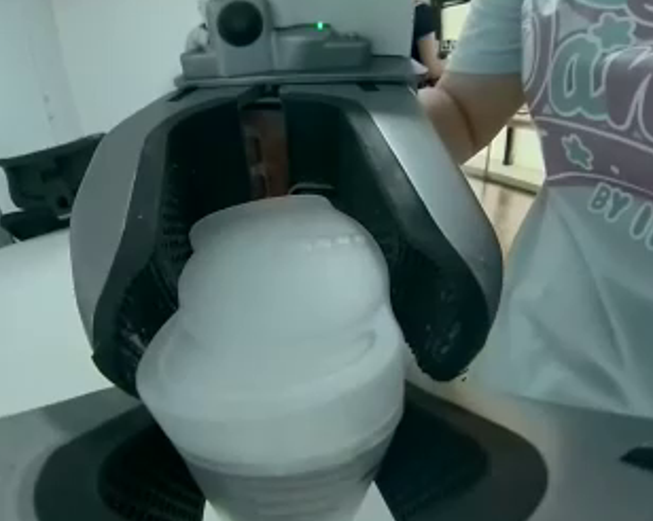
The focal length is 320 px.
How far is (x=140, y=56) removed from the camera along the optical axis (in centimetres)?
218.5

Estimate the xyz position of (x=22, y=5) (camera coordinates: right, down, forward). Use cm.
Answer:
(-153.2, -127.1, 87.2)

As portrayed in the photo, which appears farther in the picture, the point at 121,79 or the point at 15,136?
the point at 121,79

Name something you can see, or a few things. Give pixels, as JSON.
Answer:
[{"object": "cotton swab container", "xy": [268, 325]}]

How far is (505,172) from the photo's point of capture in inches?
104.69

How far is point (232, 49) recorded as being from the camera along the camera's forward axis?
0.098 metres

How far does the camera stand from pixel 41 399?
27.8 centimetres

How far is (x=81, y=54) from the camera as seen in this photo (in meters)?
1.871

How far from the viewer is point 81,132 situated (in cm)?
210.8

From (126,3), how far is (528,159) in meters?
3.861

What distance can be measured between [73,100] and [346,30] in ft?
9.883

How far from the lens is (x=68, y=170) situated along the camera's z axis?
56.3cm

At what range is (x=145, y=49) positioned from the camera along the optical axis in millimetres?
2180

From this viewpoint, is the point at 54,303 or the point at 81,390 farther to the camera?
the point at 54,303

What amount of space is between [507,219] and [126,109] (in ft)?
10.765

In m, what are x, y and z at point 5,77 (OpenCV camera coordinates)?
(-1.188, -0.653, 0.715)

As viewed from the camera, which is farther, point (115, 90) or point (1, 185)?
point (115, 90)

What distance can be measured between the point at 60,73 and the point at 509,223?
3.468 meters
